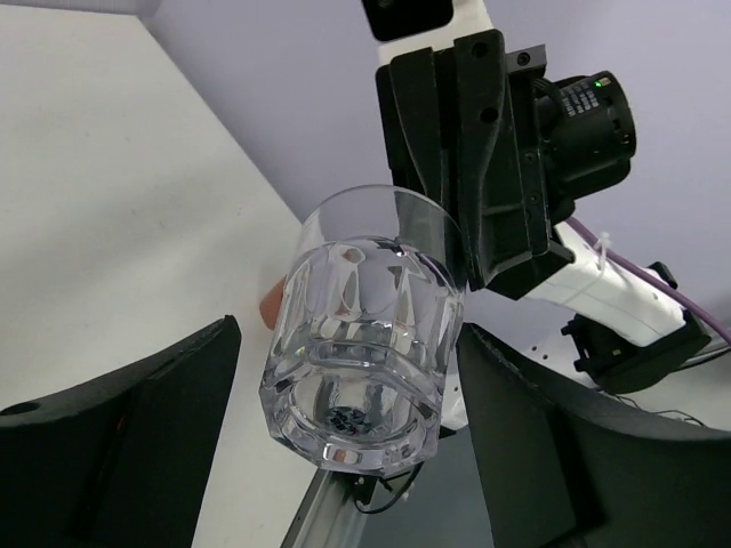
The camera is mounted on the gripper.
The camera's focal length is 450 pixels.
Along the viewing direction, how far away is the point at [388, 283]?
The camera is 12.6 centimetres from the point at [388, 283].
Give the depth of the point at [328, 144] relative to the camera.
I'd estimate 79.6 centimetres.
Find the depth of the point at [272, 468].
The camera is 53.3 centimetres from the point at [272, 468].
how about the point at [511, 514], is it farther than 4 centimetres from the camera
yes
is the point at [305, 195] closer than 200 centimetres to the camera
yes
